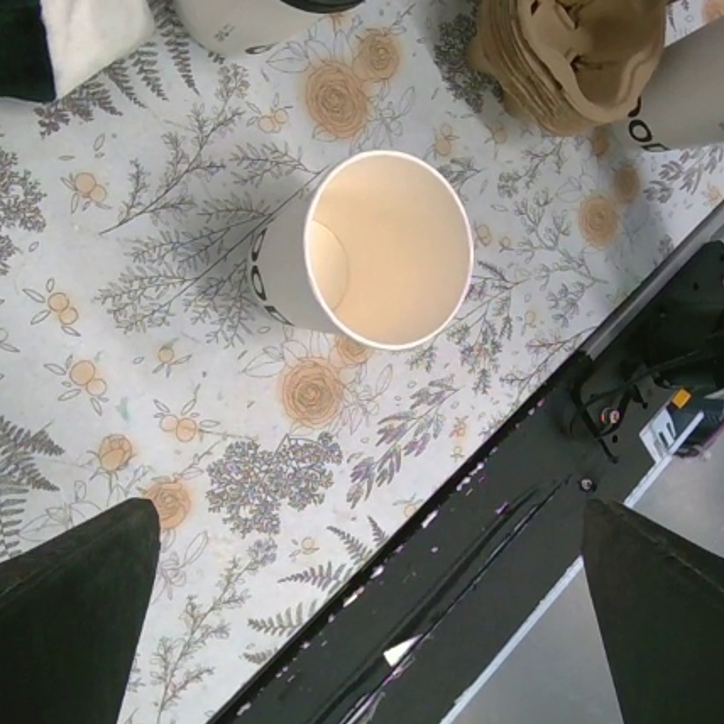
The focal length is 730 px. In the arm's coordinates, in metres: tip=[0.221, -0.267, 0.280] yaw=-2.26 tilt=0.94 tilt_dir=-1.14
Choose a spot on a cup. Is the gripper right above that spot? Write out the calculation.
Cup: pixel (362, 252)
Spot straight below the gripper: (118, 422)
Error right in the image ≈ 0.133 m
Error up in the image ≈ 0.095 m
Image right, in the arm's axes = (cos(yaw), sin(yaw)) = (cos(-2.26), sin(-2.26)) = (-0.636, -0.772)
Image up, in the arm's axes = (-sin(yaw), cos(yaw)) = (0.772, -0.636)
Move = error right × image right + error up × image up = 0.133 × (-0.636, -0.772) + 0.095 × (0.772, -0.636) = (-0.011, -0.163) m
Target = tip + move = (0.221, -0.267) + (-0.011, -0.163) = (0.210, -0.430) m
Distance to move = √((-0.011)² + (-0.163)²) = 0.163 m
Lined up (within 0.02 m)? 0.163 ≥ 0.02, so no
